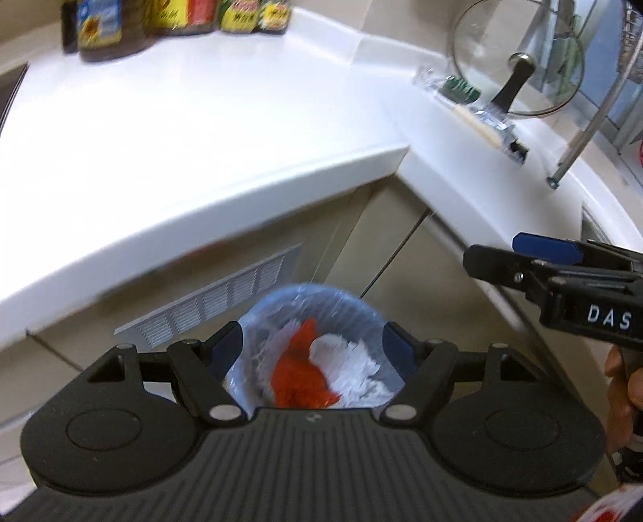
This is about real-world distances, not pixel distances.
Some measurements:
Distance, the point at 219,343 to the point at 138,121?
=> 8.1 inches
Distance, the point at 496,256 to the point at 536,354?
=> 8.2 inches
Distance, the point at 275,141 to the point at 490,388?
=> 8.5 inches
Let me know the depth of the point at 275,141.
=> 8.8 inches
If I'm looking through this camera, how far away is the point at 496,256?
=> 5.4 inches
How far off is the point at 443,169 from whoever took this picture?
=> 10.5 inches
